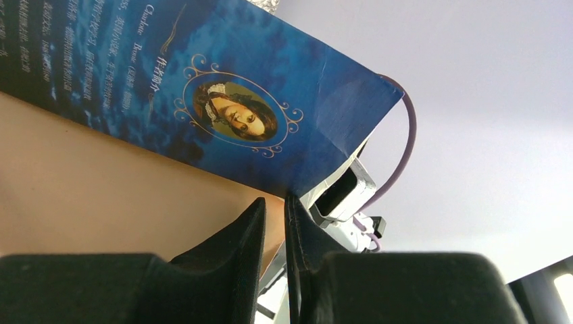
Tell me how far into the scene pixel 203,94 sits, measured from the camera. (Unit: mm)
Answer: approximately 121 millimetres
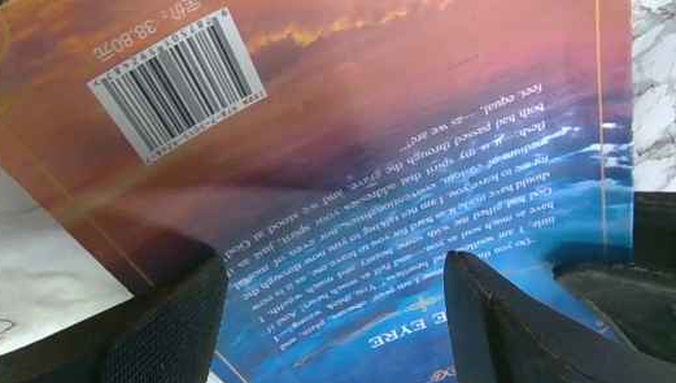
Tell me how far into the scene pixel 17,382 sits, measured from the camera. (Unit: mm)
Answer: approximately 66 millimetres
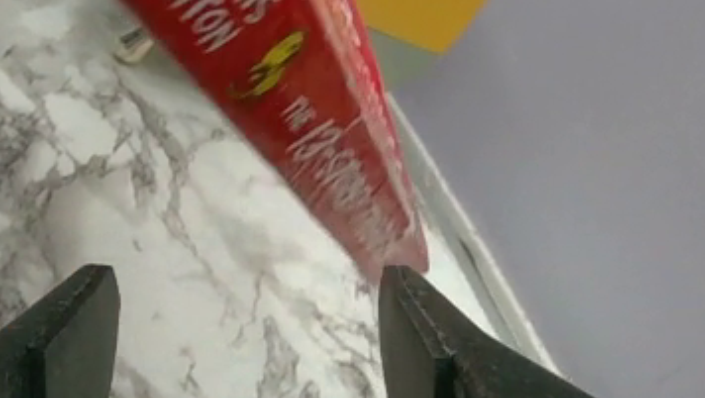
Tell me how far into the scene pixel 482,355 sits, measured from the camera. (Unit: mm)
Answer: approximately 102 millimetres
